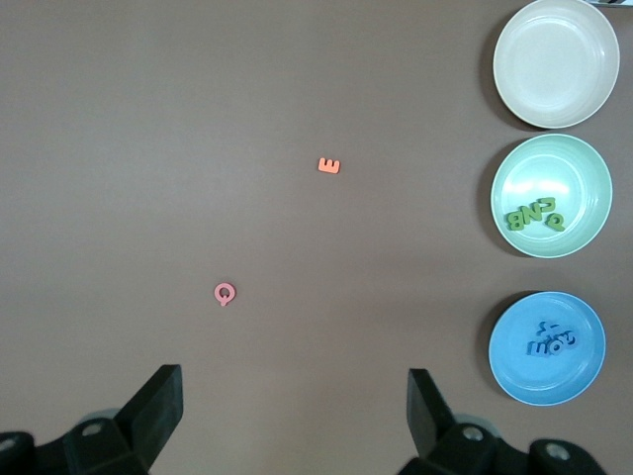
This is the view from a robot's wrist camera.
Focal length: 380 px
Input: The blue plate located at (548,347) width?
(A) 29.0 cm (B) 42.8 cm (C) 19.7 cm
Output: C
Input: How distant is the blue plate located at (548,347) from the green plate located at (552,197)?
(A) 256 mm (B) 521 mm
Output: A
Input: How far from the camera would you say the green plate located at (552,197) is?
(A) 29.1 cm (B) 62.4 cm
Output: B
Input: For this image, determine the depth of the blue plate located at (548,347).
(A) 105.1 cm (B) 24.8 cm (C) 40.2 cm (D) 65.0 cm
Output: D
